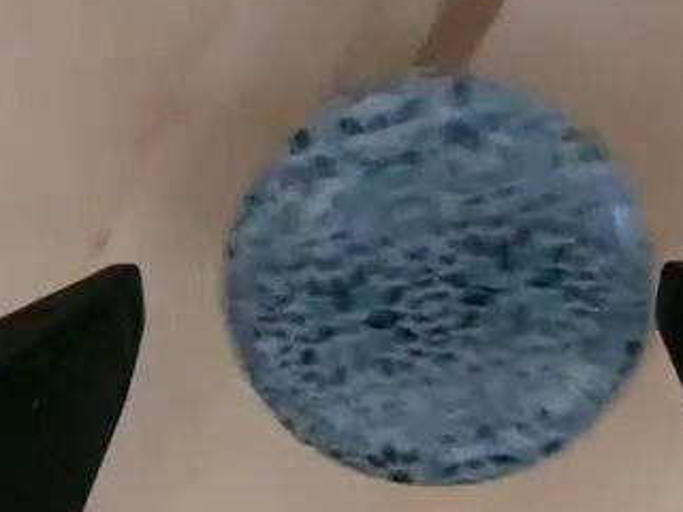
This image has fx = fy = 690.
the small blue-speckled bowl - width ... 2 inches.
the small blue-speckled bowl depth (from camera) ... 4 inches.
